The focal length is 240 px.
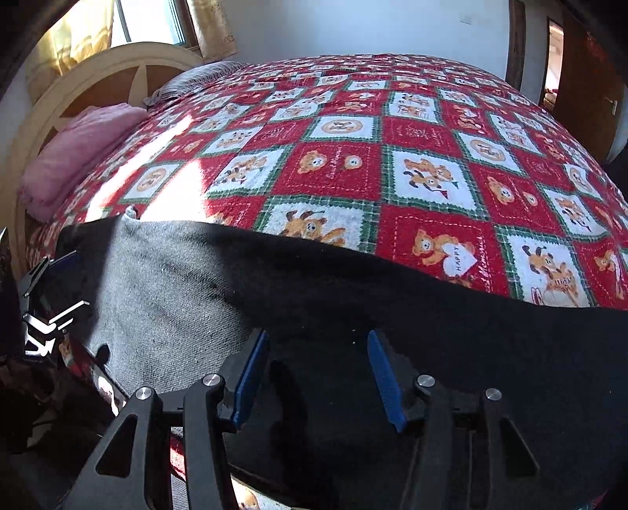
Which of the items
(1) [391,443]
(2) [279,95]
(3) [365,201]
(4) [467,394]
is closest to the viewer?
(4) [467,394]

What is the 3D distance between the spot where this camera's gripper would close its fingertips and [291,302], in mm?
24

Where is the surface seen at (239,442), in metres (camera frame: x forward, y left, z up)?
(0.101, 0.041, -0.093)

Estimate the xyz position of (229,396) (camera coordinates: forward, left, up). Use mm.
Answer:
(68, 28, -41)

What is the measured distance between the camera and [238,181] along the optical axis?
0.742ft

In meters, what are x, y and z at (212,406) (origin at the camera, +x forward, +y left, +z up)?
(0.061, 0.032, -0.042)

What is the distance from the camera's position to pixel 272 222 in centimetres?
18.1

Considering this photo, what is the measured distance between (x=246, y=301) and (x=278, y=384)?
5.3cm

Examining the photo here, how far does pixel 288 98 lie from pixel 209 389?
20.40 inches

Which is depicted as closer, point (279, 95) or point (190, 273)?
point (190, 273)

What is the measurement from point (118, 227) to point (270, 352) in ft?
0.753

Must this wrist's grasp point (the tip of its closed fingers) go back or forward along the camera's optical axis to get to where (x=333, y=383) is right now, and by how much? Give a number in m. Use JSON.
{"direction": "back", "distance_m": 0.021}

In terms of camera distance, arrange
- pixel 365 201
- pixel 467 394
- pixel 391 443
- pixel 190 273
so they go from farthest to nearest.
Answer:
pixel 365 201 > pixel 190 273 > pixel 391 443 > pixel 467 394

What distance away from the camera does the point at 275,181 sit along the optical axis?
21.1 cm

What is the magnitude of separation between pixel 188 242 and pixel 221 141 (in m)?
0.233

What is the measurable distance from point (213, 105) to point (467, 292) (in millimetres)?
653

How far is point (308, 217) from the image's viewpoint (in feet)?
0.578

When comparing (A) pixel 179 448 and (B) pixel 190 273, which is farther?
(B) pixel 190 273

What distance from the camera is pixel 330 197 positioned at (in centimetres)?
18.5

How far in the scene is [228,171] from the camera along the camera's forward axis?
9.59 inches

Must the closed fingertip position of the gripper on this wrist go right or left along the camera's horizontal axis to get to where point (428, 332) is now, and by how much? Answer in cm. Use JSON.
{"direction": "right", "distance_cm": 5.7}

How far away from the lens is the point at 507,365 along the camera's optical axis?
91mm

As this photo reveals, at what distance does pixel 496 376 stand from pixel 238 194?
0.791ft

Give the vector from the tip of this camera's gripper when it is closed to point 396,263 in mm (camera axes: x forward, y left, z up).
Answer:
(5, -45, 40)

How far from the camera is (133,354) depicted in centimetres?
13.6

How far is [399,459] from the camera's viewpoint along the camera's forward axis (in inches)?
3.21
